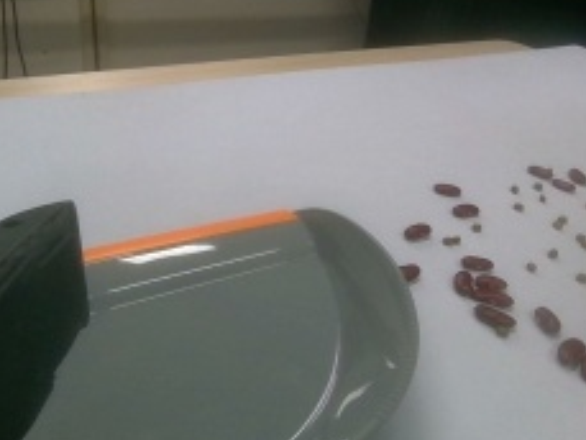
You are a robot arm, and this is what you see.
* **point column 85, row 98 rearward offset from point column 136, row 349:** 18.8 centimetres
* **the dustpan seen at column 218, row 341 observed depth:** 21.4 centimetres
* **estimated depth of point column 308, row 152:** 35.9 centimetres
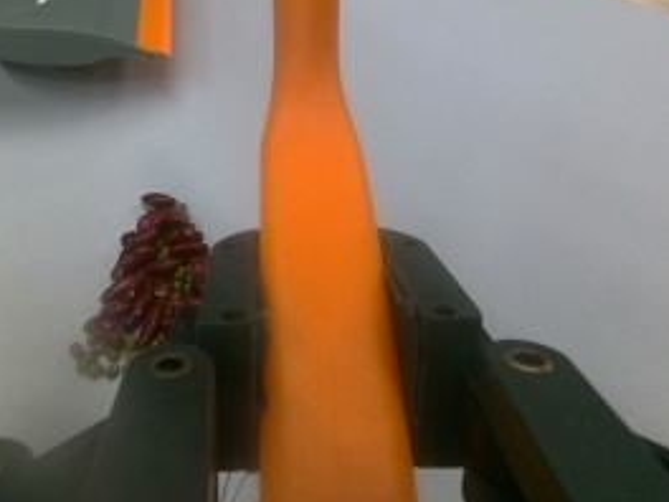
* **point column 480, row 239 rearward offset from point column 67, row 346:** 3.4 centimetres
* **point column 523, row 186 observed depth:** 24.0 centimetres
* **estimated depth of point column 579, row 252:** 21.7 centimetres
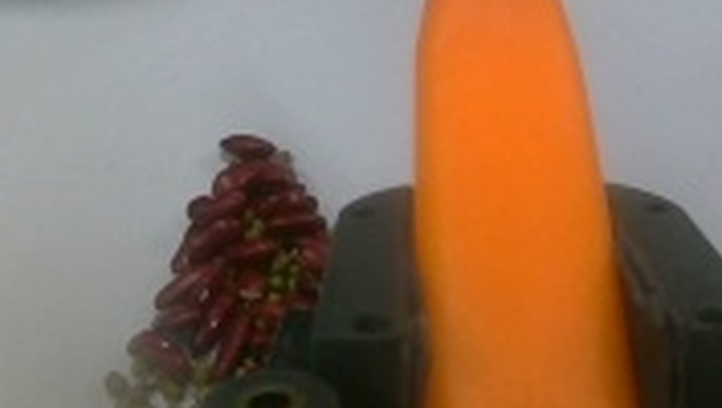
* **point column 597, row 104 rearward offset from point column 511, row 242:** 15.0 centimetres
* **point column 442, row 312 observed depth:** 8.8 centimetres
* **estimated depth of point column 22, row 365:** 21.1 centimetres
